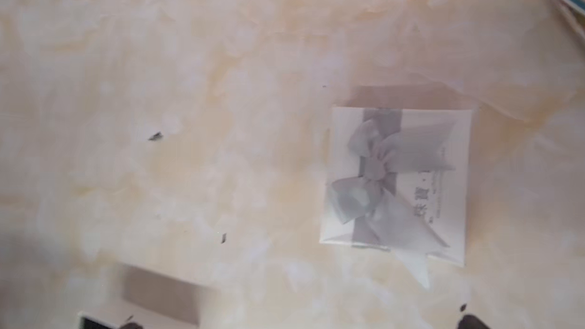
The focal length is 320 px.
If this photo were mirrored left to right, would the white bow-topped box near (x=411, y=200) end up on the right half?
=> no
Suppose the white bow-topped box near (x=411, y=200) gets flicked horizontally so it crosses the whole picture before leaving. Does it go right or left?
=> left
